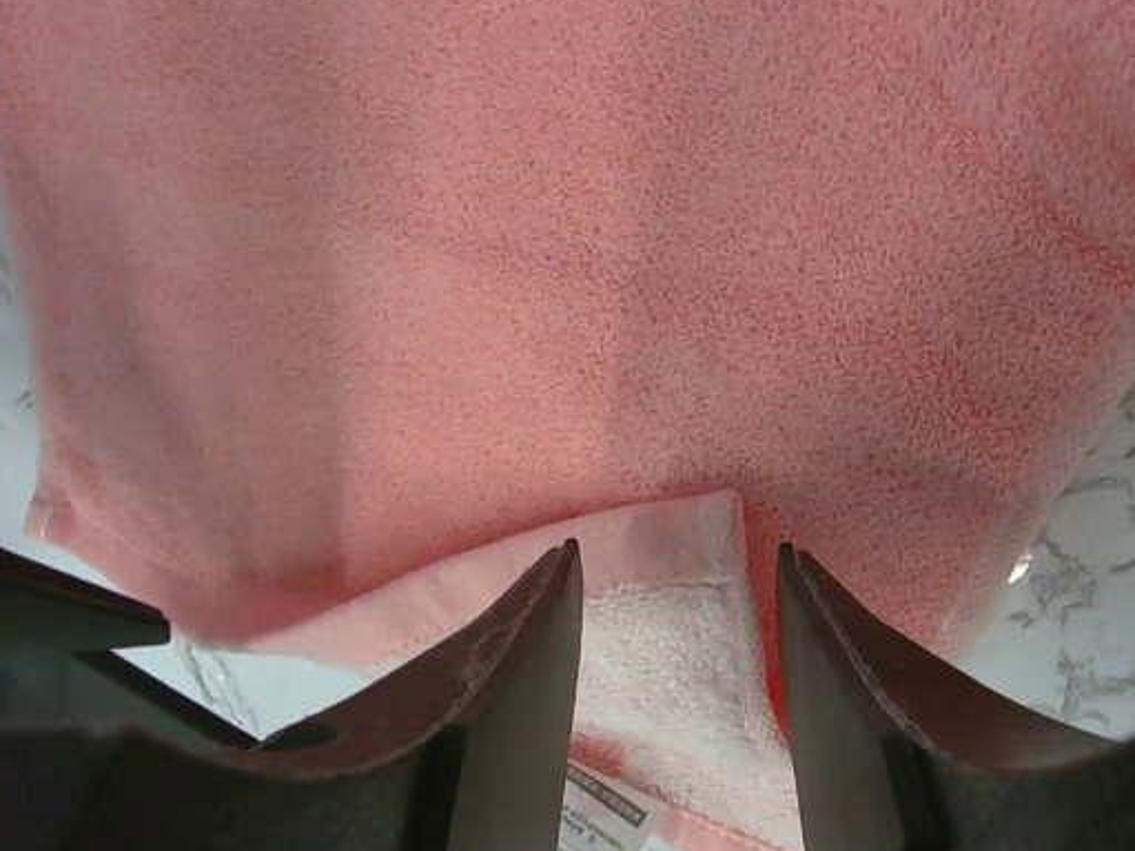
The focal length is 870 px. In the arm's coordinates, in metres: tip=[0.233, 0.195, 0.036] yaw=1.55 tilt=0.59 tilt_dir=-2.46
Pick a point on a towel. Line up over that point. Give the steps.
Towel: at (442, 238)
Going straight down, the gripper lands at: (707, 532)
Error right in the picture ≈ -0.054 m
Error up in the picture ≈ 0.050 m
Picture right, in the arm's axes = (cos(yaw), sin(yaw)) = (cos(1.55), sin(1.55)) = (0.021, 1.000)
Picture up, in the arm's axes = (-sin(yaw), cos(yaw)) = (-1.000, 0.021)
Move = error right * picture right + error up * picture up = -0.054 * (0.021, 1.000) + 0.050 * (-1.000, 0.021) = (-0.051, -0.053) m
Goal = tip + move = (0.233, 0.195) + (-0.051, -0.053) = (0.182, 0.142) m
Distance to move = sqrt((-0.051)^2 + (-0.053)^2) = 0.074 m
Lined up to begin with (within 0.02 m)? 0.074 >= 0.02, so no
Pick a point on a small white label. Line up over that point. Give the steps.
Small white label: at (610, 818)
Going straight down, the gripper lands at: (707, 532)
Error right in the picture ≈ -0.023 m
Error up in the picture ≈ -0.082 m
Picture right, in the arm's axes = (cos(yaw), sin(yaw)) = (cos(1.55), sin(1.55)) = (0.021, 1.000)
Picture up, in the arm's axes = (-sin(yaw), cos(yaw)) = (-1.000, 0.021)
Move = error right * picture right + error up * picture up = -0.023 * (0.021, 1.000) + (-0.082) * (-1.000, 0.021) = (0.082, -0.025) m
Goal = tip + move = (0.233, 0.195) + (0.082, -0.025) = (0.315, 0.170) m
Distance to move = sqrt(0.082^2 + (-0.025)^2) = 0.086 m
Lined up to begin with (within 0.02 m)? 0.086 >= 0.02, so no
